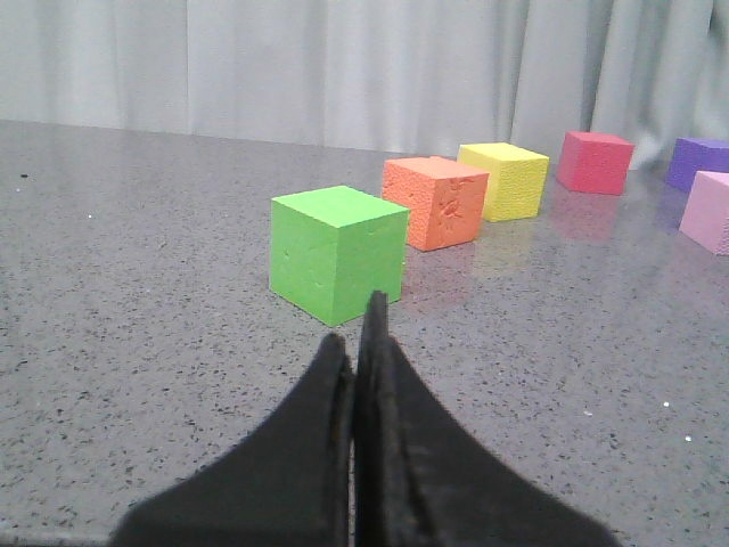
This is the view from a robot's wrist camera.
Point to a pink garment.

not found

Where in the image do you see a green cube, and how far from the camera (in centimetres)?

x=337, y=254, 30.4 cm

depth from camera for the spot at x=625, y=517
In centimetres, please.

21.0

